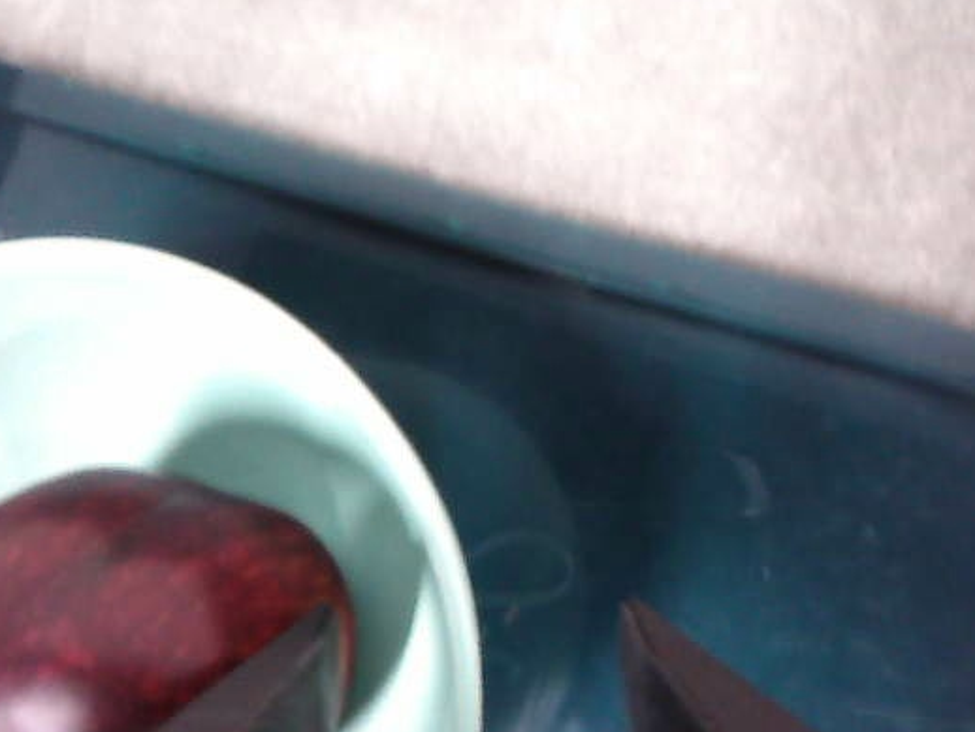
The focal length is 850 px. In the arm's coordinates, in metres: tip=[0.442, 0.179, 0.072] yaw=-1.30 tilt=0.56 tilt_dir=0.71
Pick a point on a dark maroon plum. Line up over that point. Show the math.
Dark maroon plum: pixel (104, 640)
Where the gripper would land: (481, 632)
Gap right in the image ≈ -0.041 m
Gap up in the image ≈ 0.001 m
Image right, in the arm's axes = (cos(yaw), sin(yaw)) = (cos(-1.30), sin(-1.30)) = (0.267, -0.964)
Image up, in the arm's axes = (-sin(yaw), cos(yaw)) = (0.964, 0.267)
Move = gap right × image right + gap up × image up = -0.041 × (0.267, -0.964) + 0.001 × (0.964, 0.267) = (-0.010, 0.040) m
New position = tip + move = (0.442, 0.179) + (-0.010, 0.040) = (0.432, 0.219) m
Length of the move = √((-0.010)² + 0.040²) = 0.041 m
Lined up already (within 0.02 m)? 0.041 ≥ 0.02, so no
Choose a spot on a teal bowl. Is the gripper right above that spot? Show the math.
Teal bowl: pixel (44, 377)
Where the gripper would land: (481, 632)
Gap right in the image ≈ -0.071 m
Gap up in the image ≈ 0.039 m
Image right, in the arm's axes = (cos(yaw), sin(yaw)) = (cos(-1.30), sin(-1.30)) = (0.267, -0.964)
Image up, in the arm's axes = (-sin(yaw), cos(yaw)) = (0.964, 0.267)
Move = gap right × image right + gap up × image up = -0.071 × (0.267, -0.964) + 0.039 × (0.964, 0.267) = (0.019, 0.079) m
New position = tip + move = (0.442, 0.179) + (0.019, 0.079) = (0.461, 0.258) m
Length of the move = √(0.019² + 0.079²) = 0.081 m
Lined up (within 0.02 m)? 0.081 ≥ 0.02, so no
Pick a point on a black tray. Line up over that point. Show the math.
Black tray: pixel (763, 544)
Where the gripper would land: (481, 632)
Gap right in the image ≈ 0.041 m
Gap up in the image ≈ 0.013 m
Image right, in the arm's axes = (cos(yaw), sin(yaw)) = (cos(-1.30), sin(-1.30)) = (0.267, -0.964)
Image up, in the arm's axes = (-sin(yaw), cos(yaw)) = (0.964, 0.267)
Move = gap right × image right + gap up × image up = 0.041 × (0.267, -0.964) + 0.013 × (0.964, 0.267) = (0.023, -0.036) m
New position = tip + move = (0.442, 0.179) + (0.023, -0.036) = (0.465, 0.143) m
Length of the move = √(0.023² + (-0.036)²) = 0.043 m
Lined up already (within 0.02 m)? 0.043 ≥ 0.02, so no
